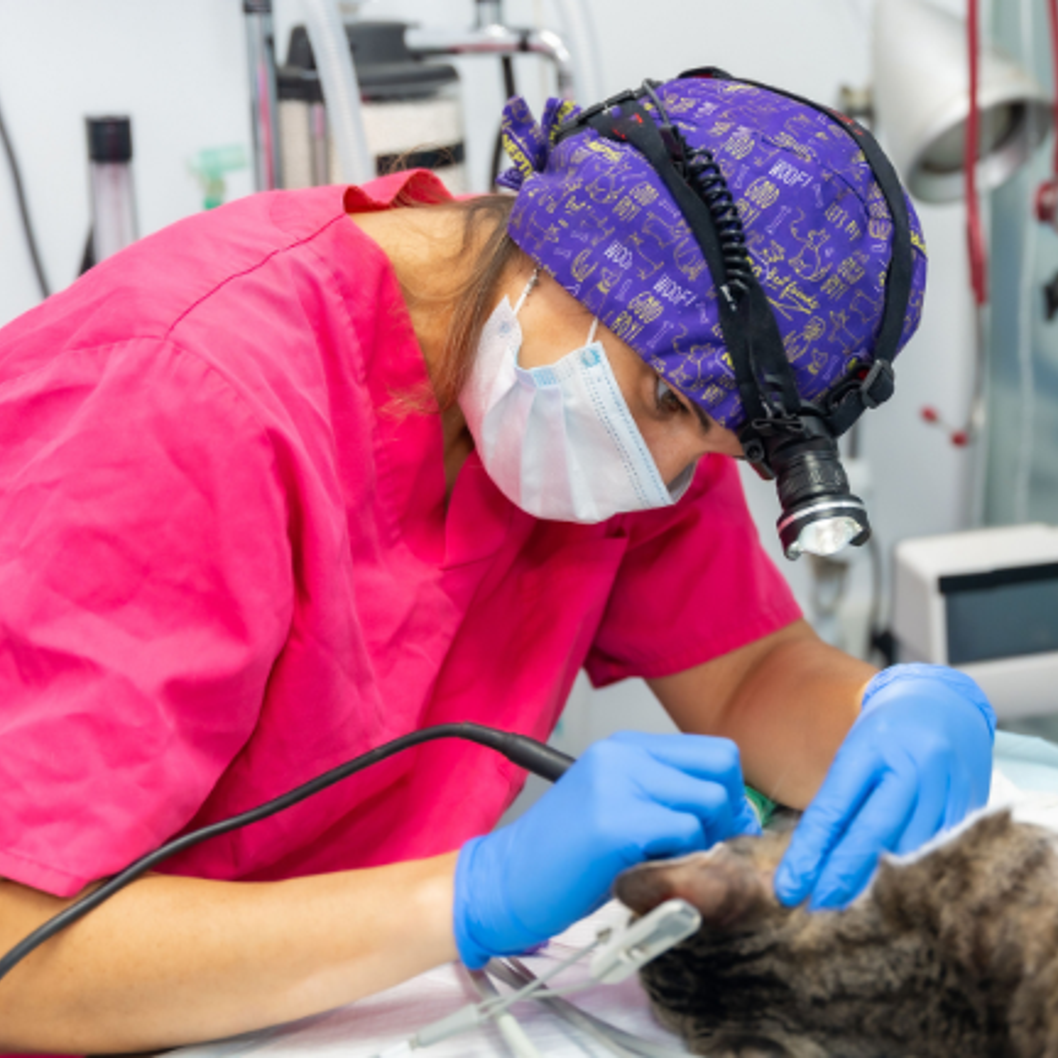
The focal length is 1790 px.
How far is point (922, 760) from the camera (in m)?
0.925
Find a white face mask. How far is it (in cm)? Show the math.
Position in the image: (559, 429)
Edges: (478, 339), (635, 510)
Size in the image = sqrt((635 - 478)^2 + (510 - 339)^2) = 232 px
True size ≈ 12.7 cm
Distance from the camera = focal length * true size / size in the image = 1790 * 12.7 / 232 = 98.0 cm
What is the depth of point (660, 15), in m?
1.681
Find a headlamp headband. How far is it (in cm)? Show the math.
Position in the image: (753, 319)
Edges: (684, 74), (865, 540)
Size in the image = sqrt((865 - 684)^2 + (540 - 74)^2) = 500 px
True size ≈ 25.8 cm
Distance from the camera = focal length * true size / size in the image = 1790 * 25.8 / 500 = 92.4 cm
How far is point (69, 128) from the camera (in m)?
1.460
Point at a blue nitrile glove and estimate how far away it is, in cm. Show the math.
Position in the image: (596, 836)
Edges: (454, 924), (735, 750)
Size in the image = sqrt((735 - 454)^2 + (924 - 750)^2) = 331 px
True size ≈ 15.5 cm
Distance from the camera = focal length * true size / size in the image = 1790 * 15.5 / 331 = 83.8 cm
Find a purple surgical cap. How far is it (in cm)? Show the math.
Position in the image: (662, 255)
Edges: (505, 177), (922, 295)
Size in the image = sqrt((922 - 505)^2 + (295 - 177)^2) = 433 px
True size ≈ 22.4 cm
Distance from the camera = focal length * true size / size in the image = 1790 * 22.4 / 433 = 92.6 cm
